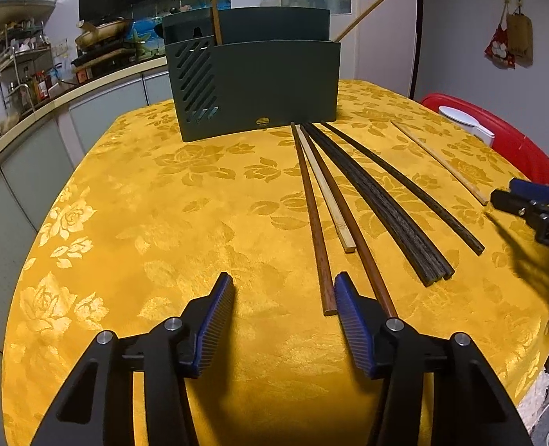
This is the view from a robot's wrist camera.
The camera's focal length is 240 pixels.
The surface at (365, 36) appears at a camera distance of 616 mm.
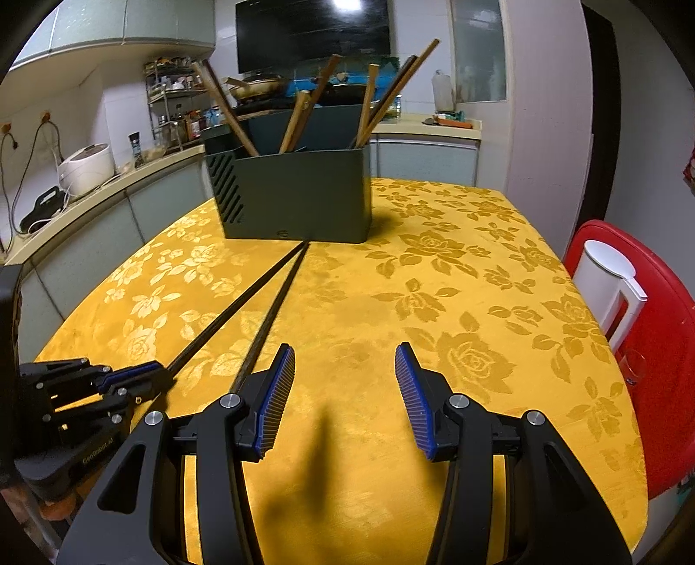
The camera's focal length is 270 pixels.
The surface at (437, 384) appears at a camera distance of 88 mm.
